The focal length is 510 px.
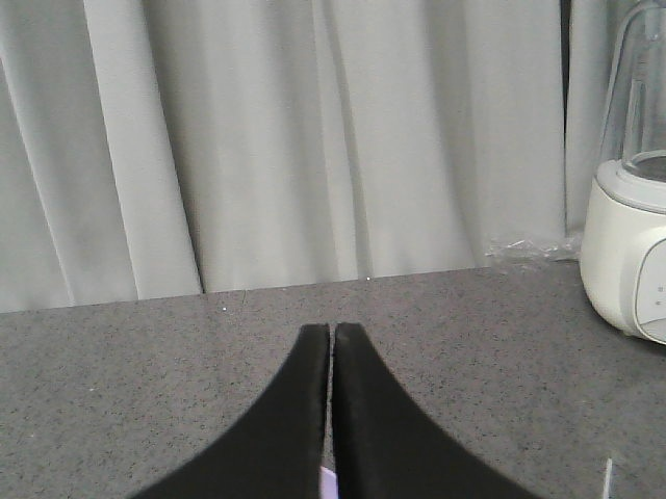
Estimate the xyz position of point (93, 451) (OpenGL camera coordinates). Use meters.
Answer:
(-0.231, -0.212, -0.508)

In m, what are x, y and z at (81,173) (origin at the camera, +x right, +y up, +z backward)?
(-0.339, 0.082, -0.708)

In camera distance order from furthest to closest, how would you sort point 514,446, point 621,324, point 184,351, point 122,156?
point 122,156
point 184,351
point 621,324
point 514,446

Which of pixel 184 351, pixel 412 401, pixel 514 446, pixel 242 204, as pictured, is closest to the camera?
pixel 412 401

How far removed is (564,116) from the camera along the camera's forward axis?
0.719 m

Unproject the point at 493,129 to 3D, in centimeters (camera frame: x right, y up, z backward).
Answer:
(23.1, 14.9, -74.2)

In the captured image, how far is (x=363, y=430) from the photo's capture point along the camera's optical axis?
0.076 metres

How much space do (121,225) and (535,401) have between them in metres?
0.580

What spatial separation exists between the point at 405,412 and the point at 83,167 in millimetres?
726

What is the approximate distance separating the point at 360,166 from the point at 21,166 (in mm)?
466

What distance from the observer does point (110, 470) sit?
48.4cm

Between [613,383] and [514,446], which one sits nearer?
[514,446]

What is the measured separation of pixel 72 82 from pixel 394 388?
0.704m

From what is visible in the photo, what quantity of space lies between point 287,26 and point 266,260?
12.98 inches

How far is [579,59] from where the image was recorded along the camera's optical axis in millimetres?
670

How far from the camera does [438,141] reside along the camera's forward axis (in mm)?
713

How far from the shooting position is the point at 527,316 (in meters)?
0.662

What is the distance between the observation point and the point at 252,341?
65.9 cm

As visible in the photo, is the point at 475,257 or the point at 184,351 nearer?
the point at 184,351

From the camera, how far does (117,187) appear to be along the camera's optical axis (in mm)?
712

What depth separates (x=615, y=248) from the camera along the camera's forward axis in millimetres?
566

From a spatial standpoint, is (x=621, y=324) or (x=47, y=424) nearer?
(x=47, y=424)

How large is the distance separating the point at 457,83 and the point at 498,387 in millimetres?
403
